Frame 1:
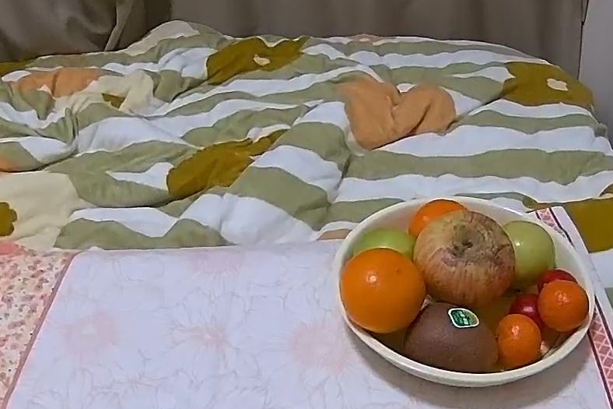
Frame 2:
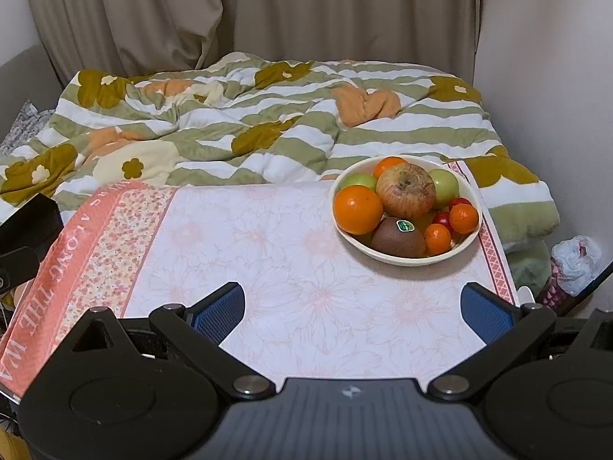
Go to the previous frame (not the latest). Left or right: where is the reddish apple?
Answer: Right
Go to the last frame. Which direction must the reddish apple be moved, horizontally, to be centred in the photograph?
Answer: Left
